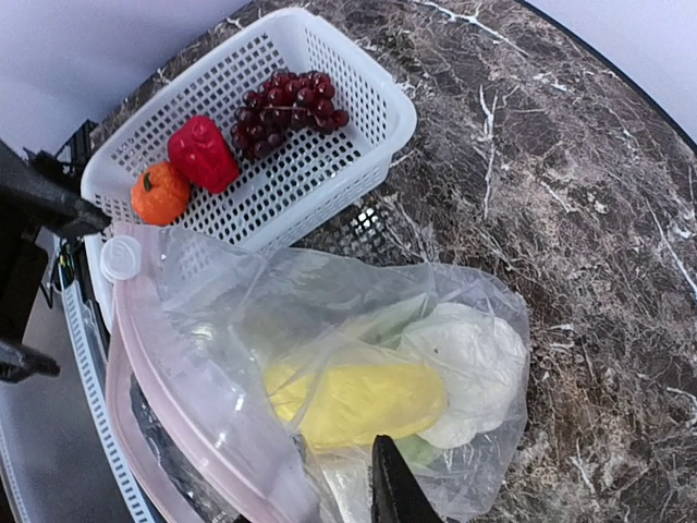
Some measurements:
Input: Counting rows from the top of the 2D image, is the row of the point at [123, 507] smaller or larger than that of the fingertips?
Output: Larger
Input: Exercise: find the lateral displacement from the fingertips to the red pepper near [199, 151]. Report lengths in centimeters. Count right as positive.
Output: -15.8
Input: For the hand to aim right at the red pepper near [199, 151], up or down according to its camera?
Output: up
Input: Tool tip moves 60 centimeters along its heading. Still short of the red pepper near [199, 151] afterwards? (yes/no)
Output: No
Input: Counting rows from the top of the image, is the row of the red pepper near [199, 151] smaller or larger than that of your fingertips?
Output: Smaller
